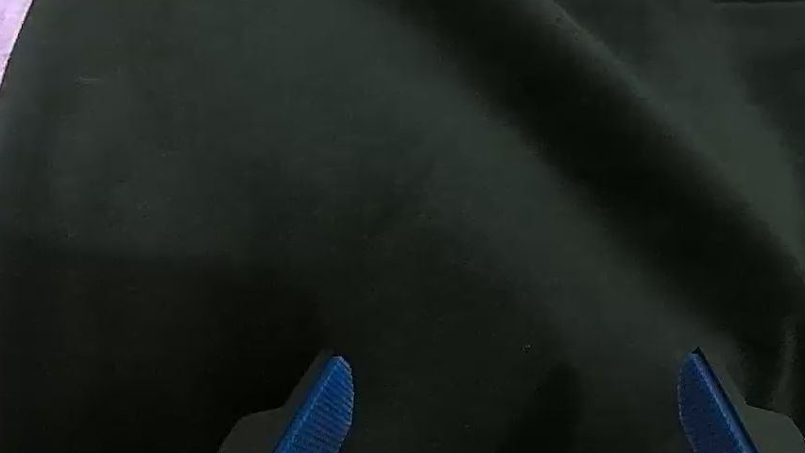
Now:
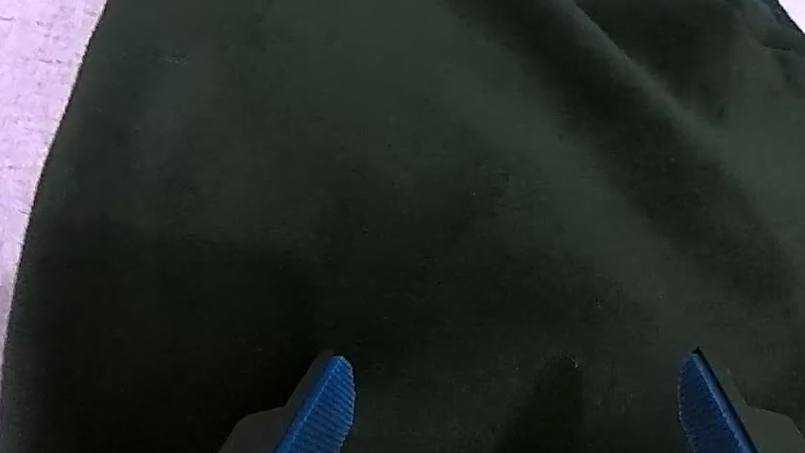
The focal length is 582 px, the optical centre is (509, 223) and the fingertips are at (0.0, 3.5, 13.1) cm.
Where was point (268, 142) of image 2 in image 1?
[179, 147]
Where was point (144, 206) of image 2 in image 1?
[65, 228]
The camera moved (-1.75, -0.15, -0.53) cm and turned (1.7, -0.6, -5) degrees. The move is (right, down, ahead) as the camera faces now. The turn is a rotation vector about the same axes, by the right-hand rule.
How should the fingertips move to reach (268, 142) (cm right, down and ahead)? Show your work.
Match in image 1: (179, 147)
Lens distortion: too large to triangulate
Depth by eye ≈ 13.0 cm
Right of the camera ≈ -5.8 cm
Down from the camera ≈ -1.9 cm
Offset = (right, down, depth) − fingertips = (-5.8, -1.9, 13.0) − (0.0, 3.5, 13.1) = (-5.8, -5.4, -0.1) cm
If I closed now, would that point be between the fingertips? no
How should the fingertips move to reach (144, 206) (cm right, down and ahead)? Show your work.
Match in image 1: (65, 228)
Lens distortion: too large to triangulate
Depth by eye ≈ 11.2 cm
Right of the camera ≈ -8.2 cm
Down from the camera ≈ -0.4 cm
Offset = (right, down, depth) − fingertips = (-8.2, -0.4, 11.2) − (0.0, 3.5, 13.1) = (-8.2, -3.9, -1.9) cm
If I closed now, would that point be between the fingertips? no
